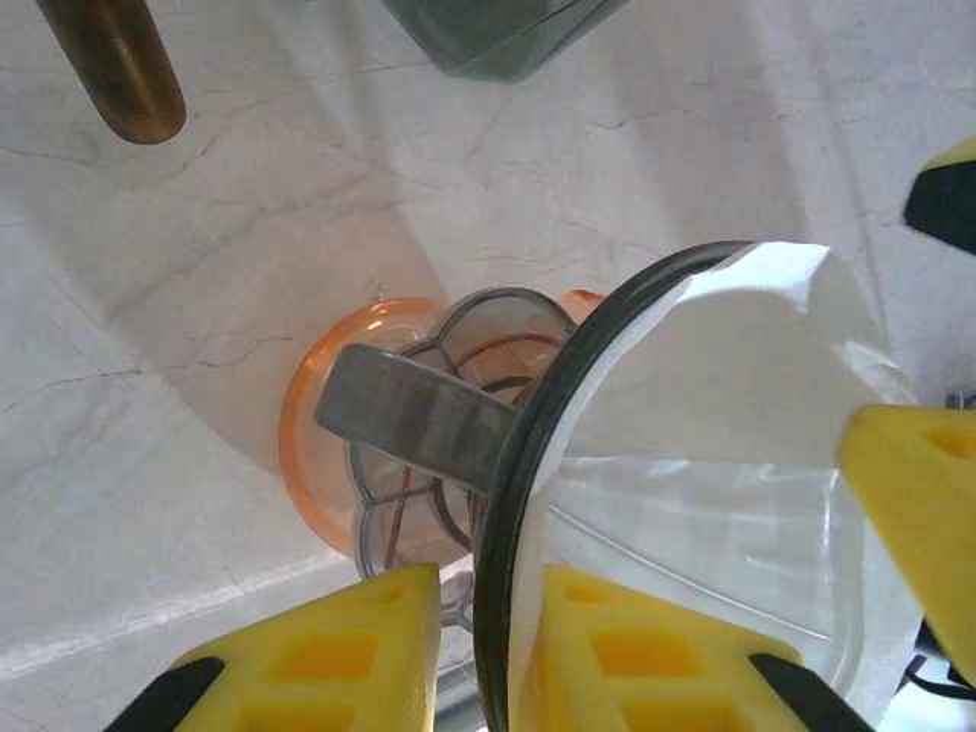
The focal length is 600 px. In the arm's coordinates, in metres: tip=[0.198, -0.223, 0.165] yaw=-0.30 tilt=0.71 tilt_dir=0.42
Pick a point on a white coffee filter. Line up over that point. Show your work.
White coffee filter: pixel (732, 366)
Where the gripper would land: (259, 465)
Offset right in the image ≈ 0.053 m
Offset up in the image ≈ 0.035 m
Image right, in the arm's axes = (cos(yaw), sin(yaw)) = (cos(-0.30), sin(-0.30)) = (0.955, -0.296)
Image up, in the arm's axes = (-sin(yaw), cos(yaw)) = (0.296, 0.955)
Move = offset right * image right + offset up * image up = 0.053 * (0.955, -0.296) + 0.035 * (0.296, 0.955) = (0.061, 0.018) m
New position = tip + move = (0.198, -0.223) + (0.061, 0.018) = (0.259, -0.205) m
Distance to move = sqrt(0.061^2 + 0.018^2) = 0.064 m
Lined up before the move (within 0.02 m)? 0.064 >= 0.02, so no
